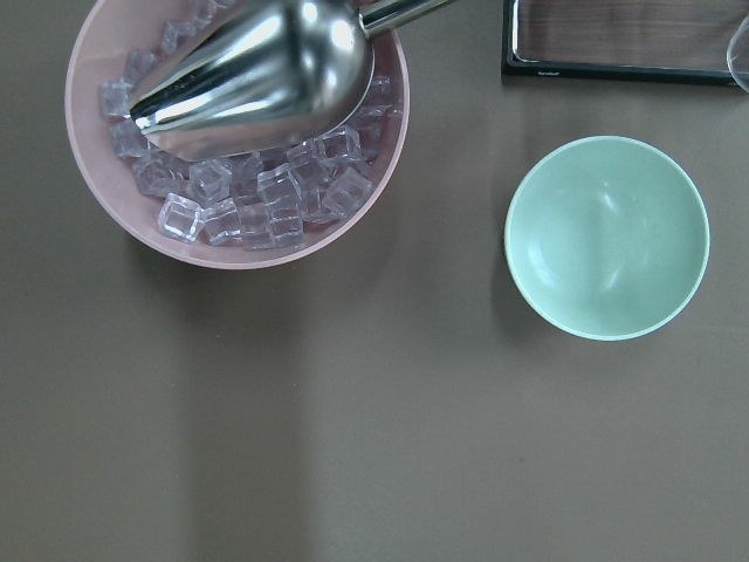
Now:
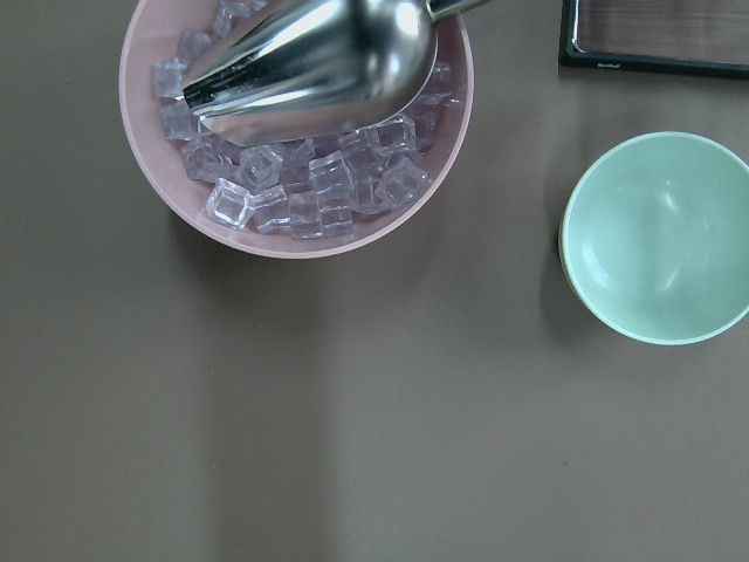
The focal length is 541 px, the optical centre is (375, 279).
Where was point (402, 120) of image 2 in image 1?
[344, 131]
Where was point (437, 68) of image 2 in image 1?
[377, 81]
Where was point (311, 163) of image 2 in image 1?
[260, 176]
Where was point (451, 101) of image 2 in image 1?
[394, 112]
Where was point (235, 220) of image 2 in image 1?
[187, 234]
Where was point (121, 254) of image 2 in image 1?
[78, 270]
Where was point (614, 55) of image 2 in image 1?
[554, 63]
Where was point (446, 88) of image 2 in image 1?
[388, 100]
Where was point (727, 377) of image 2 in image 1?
[673, 369]
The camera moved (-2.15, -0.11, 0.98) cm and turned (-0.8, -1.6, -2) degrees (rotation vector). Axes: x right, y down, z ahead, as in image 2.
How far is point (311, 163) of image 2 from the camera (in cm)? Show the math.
Match in image 1: (260, 176)
Lens distortion: small
Without the rotation = (260, 176) rotated by (0.8, 1.6, 2) degrees = (279, 165)
Parallax in x = 279 - 311 = -32 px
Pixels from centre = 279 - 375 = -96 px
Depth = (focal length * move right - pixels from centre * move ahead) / parallax = (541 * (-2.15) - (-96) * 0.98) / (-32) = (-1163.15 - (-94.08)) / (-32) = -1069.07 / (-32) = 33.4 cm
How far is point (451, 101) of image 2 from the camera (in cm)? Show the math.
Match in image 1: (394, 112)
Lens distortion: small
Without the rotation = (394, 112) rotated by (0.8, 1.6, 2) degrees = (415, 104)
Parallax in x = 415 - 451 = -36 px
Pixels from centre = 415 - 375 = 40 px
Depth = (focal length * move right - pixels from centre * move ahead) / parallax = (541 * (-2.15) - 40 * 0.98) / (-36) = (-1163.15 - 39.2) / (-36) = -1202.35 / (-36) = 33.4 cm
